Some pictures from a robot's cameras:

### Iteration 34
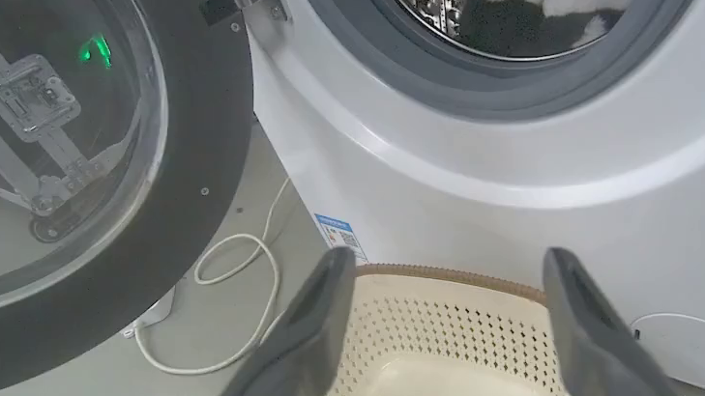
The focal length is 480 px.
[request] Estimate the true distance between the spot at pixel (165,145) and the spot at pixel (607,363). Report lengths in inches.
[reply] 16.6
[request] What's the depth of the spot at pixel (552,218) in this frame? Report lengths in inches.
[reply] 15.5

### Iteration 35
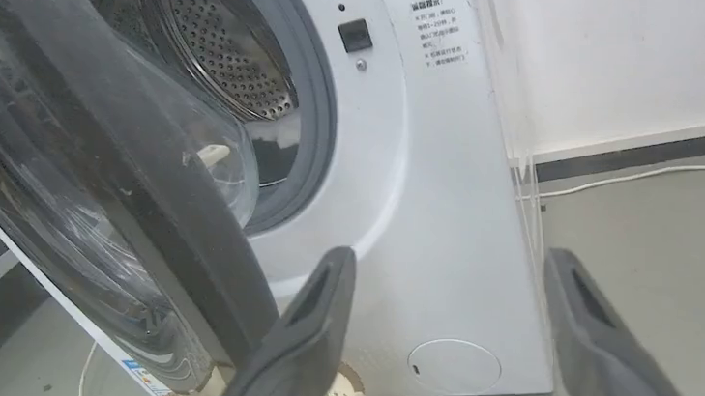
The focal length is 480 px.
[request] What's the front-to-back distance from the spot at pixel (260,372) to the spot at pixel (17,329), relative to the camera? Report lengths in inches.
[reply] 47.5
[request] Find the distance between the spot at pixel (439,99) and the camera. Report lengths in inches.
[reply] 14.5
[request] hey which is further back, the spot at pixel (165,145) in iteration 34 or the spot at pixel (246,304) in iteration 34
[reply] spot at pixel (246,304) in iteration 34
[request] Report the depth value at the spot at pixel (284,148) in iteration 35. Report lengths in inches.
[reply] 25.3
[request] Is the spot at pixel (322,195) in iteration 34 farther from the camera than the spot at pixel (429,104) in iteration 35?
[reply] Yes.
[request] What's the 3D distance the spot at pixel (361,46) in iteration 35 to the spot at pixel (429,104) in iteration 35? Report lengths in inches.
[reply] 2.8
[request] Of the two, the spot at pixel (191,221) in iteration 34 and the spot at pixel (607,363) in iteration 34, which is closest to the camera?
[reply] spot at pixel (607,363) in iteration 34
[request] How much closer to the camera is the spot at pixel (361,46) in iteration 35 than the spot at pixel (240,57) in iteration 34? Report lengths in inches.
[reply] 3.3
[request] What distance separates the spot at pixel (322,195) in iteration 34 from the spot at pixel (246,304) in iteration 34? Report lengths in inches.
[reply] 11.2
